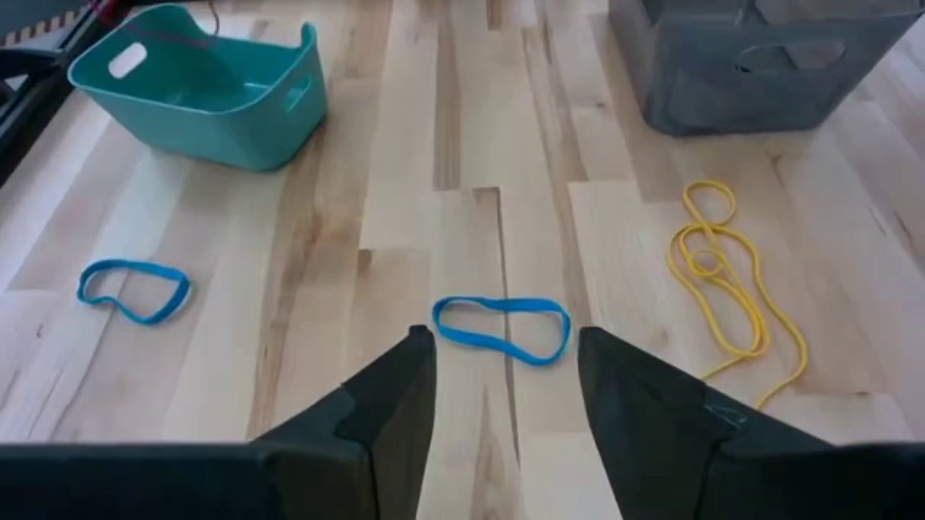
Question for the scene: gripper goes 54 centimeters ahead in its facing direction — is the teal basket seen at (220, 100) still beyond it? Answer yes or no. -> No.
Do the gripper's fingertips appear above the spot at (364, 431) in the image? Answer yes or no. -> Yes.
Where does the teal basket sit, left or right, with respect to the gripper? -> Left.
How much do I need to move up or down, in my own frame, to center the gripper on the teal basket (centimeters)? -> Up by 5.2 centimeters.
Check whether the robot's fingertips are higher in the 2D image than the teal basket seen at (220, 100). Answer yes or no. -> No.
